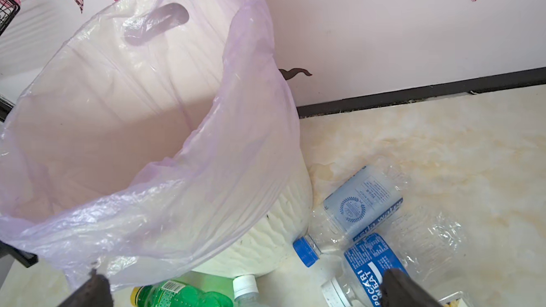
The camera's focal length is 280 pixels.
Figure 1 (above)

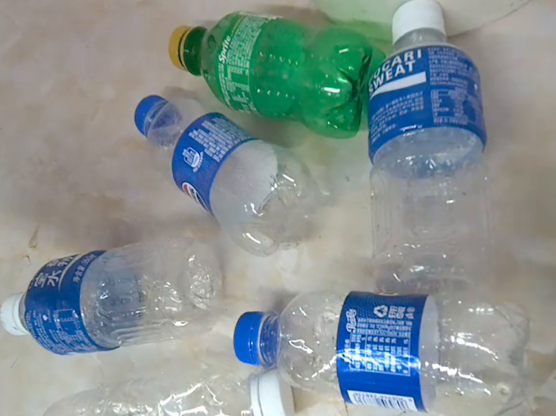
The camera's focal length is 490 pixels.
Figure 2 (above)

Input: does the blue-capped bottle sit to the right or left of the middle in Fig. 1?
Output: right
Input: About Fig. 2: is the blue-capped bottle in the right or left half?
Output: right
